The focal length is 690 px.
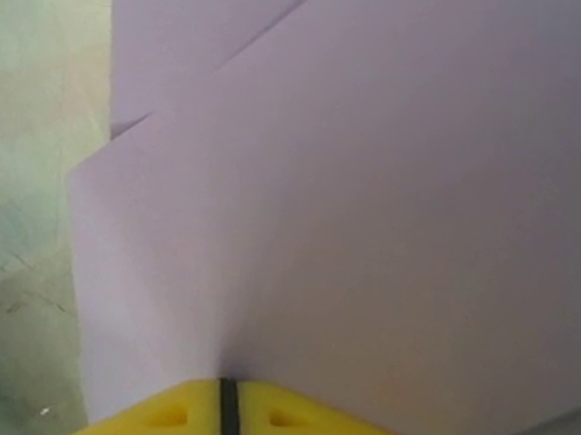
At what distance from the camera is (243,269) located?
3.32 inches

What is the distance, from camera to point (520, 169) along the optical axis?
0.055 meters

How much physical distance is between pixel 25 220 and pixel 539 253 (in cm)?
9.5

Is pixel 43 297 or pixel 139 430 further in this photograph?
pixel 43 297

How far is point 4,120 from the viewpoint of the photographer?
0.113m

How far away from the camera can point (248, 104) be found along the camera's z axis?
0.237 ft

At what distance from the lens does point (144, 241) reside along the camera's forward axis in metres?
0.096

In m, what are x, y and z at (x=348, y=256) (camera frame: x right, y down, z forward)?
(0.006, 0.004, 0.072)

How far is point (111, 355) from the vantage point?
0.119 metres

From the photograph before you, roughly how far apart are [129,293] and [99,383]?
3.1cm

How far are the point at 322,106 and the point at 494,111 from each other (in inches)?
0.67

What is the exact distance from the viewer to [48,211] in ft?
0.378

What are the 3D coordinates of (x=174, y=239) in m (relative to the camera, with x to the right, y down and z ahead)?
(-0.015, 0.003, 0.091)

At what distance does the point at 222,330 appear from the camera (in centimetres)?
9.3

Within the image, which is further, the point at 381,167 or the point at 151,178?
the point at 151,178

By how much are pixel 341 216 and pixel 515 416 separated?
0.079ft

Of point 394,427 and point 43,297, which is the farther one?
point 43,297

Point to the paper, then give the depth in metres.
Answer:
(459, 88), 0.056 metres
